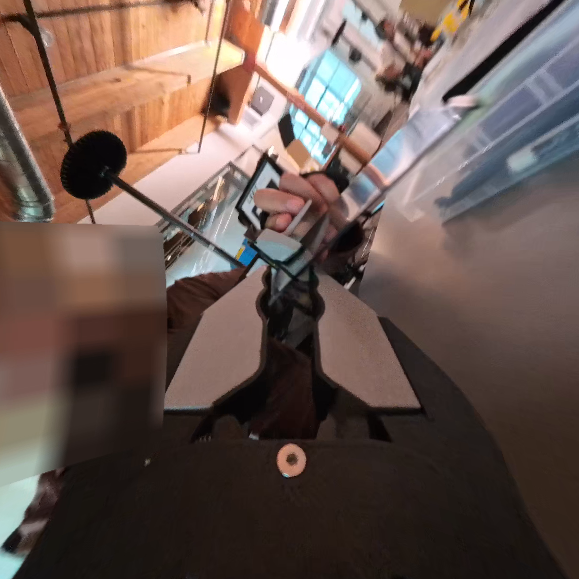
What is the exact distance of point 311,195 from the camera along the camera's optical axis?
233 mm

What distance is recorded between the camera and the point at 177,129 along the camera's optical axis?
180.19 inches

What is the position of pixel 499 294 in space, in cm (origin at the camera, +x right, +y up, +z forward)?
(16.3, -0.4, 19.1)

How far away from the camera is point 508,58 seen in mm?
178

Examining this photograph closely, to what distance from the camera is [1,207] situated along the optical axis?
6.905 feet

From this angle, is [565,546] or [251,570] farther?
[565,546]

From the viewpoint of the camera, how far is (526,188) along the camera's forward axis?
230mm

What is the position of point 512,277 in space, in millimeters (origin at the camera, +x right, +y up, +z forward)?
(172, 9, 189)

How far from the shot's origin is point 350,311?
9.7 cm

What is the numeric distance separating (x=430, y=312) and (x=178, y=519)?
25.3 cm

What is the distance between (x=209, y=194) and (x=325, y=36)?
389.0 cm

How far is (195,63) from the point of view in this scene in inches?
140.85

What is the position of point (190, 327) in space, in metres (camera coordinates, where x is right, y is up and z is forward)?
(-0.036, -0.014, 0.089)

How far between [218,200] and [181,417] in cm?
533.8

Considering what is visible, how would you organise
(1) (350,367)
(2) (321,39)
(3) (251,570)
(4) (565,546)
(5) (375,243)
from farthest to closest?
(2) (321,39), (5) (375,243), (4) (565,546), (1) (350,367), (3) (251,570)

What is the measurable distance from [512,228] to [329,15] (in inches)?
273.43

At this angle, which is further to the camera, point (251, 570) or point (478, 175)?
point (478, 175)

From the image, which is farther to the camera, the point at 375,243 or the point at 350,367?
the point at 375,243

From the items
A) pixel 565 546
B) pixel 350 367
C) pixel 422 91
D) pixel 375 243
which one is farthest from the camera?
pixel 422 91

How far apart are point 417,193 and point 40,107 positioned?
3507 millimetres

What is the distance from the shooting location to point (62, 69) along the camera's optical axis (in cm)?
238.9

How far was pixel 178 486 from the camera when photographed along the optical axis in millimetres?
46

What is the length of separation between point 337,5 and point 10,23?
208.27 inches
